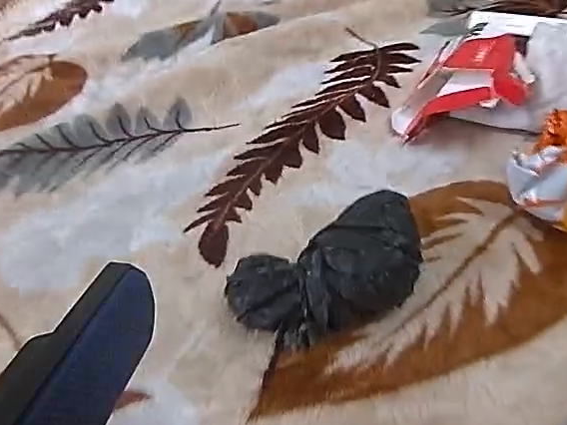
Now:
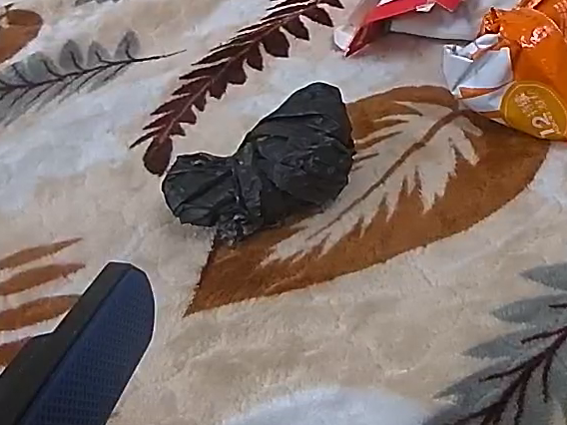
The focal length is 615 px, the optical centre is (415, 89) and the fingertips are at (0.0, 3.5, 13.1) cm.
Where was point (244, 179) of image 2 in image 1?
[312, 291]
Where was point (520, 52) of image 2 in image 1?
out of view
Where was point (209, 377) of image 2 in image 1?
out of view
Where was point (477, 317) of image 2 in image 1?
out of view
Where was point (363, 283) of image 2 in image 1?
[428, 396]
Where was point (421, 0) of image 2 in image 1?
[485, 95]
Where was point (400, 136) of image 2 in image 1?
[462, 238]
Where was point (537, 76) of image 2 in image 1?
out of view
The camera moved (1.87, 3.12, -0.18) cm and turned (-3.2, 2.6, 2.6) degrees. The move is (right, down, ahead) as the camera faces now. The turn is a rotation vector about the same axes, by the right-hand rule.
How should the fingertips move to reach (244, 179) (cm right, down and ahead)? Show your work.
Same point in image 1: (312, 291)
Lens distortion: too large to triangulate
Estimated depth ≈ 22.2 cm
Right of the camera ≈ -6.4 cm
Down from the camera ≈ 3.4 cm
Offset = (right, down, depth) − fingertips = (-6.4, 3.4, 22.2) − (0.0, 3.5, 13.1) = (-6.4, -0.1, 9.1) cm
Would closing now pinch that exact spot? no
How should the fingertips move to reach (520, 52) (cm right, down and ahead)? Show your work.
Same point in image 1: out of view, so can't triangulate
Estimated depth ≈ 26.1 cm
Right of the camera = (x − centre x) × depth ÷ focal length = (520 − 415) × 26.1 ÷ 615 = 4.5 cm
Down from the camera = (y − centre y) × depth ÷ focal length = (52 − 89) × 26.1 ÷ 615 = -1.6 cm
Offset = (right, down, depth) − fingertips = (4.5, -1.6, 26.1) − (0.0, 3.5, 13.1) = (4.5, -5.1, 13.0) cm
Would closing now pinch that exact spot? no
